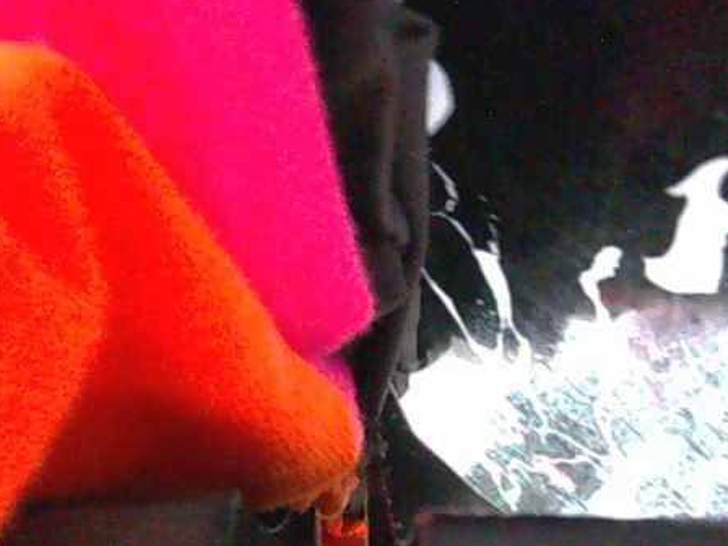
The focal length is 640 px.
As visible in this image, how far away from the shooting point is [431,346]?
15.9 cm

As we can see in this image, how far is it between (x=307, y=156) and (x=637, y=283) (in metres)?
0.048

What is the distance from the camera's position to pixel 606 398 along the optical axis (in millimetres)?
114

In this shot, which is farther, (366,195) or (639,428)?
(639,428)

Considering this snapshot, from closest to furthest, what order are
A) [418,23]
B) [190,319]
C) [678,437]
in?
[190,319] → [418,23] → [678,437]

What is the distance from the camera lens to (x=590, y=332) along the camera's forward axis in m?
0.103

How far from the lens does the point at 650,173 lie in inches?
2.82

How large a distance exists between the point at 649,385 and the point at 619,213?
3.6 cm

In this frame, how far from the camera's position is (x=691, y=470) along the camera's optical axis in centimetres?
10.9

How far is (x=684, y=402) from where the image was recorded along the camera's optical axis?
0.318 ft

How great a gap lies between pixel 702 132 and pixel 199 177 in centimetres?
5.0

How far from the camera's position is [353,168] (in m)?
0.084

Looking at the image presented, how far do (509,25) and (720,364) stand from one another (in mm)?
53

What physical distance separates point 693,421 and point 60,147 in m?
0.096

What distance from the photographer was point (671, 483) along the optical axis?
0.118m

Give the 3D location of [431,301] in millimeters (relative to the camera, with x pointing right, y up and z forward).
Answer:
(15, -6, 140)

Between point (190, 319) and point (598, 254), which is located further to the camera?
point (598, 254)

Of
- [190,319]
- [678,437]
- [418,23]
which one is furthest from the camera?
[678,437]

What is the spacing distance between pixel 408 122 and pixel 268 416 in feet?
0.146

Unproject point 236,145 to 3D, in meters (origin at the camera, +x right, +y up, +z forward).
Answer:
(-0.013, 0.013, 0.066)

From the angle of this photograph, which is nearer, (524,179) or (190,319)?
(190,319)

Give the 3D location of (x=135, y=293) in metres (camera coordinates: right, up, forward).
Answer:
(-0.021, -0.002, 0.058)

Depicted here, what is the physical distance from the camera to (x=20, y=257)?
0.052 meters
